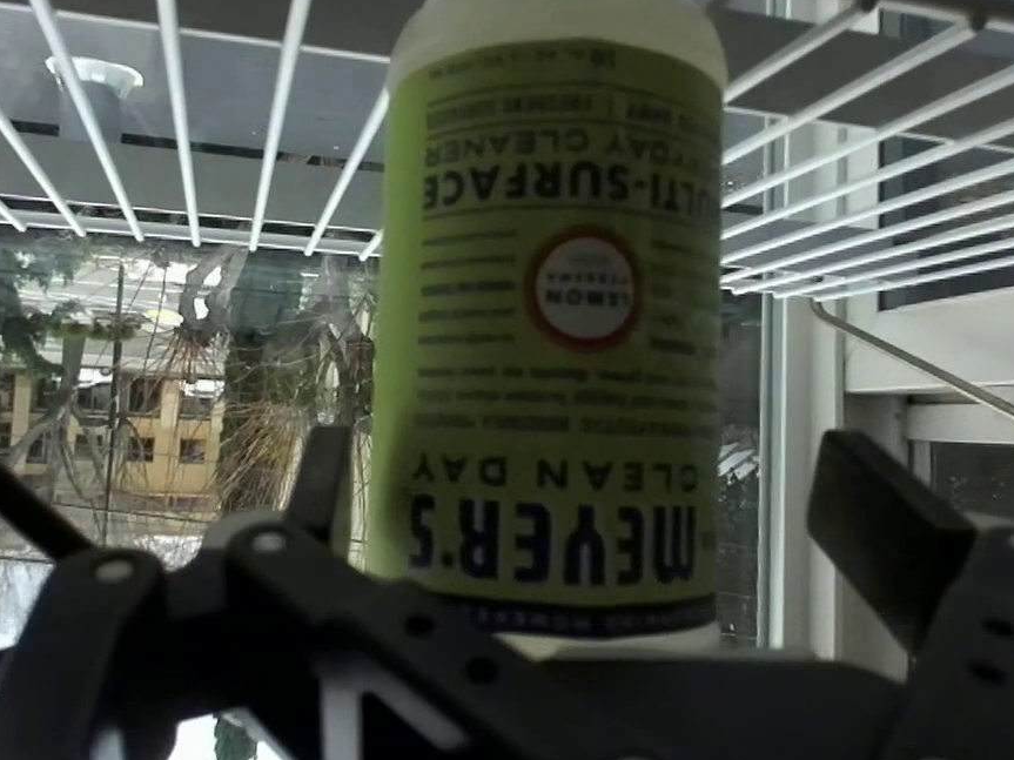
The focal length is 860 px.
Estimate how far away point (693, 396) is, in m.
0.150
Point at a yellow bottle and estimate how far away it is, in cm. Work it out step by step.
Position in the image: (562, 291)
Opposite edges: (378, 312), (718, 317)
Apparent size = sqrt((718 - 378)^2 + (317 - 312)^2) = 340 px
Physical size: about 6.2 cm
Depth = focal length * physical size / apparent size = 860 * 6.2 / 340 = 15.7 cm
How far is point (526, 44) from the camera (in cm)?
14.9
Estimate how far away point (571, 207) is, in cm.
14.5
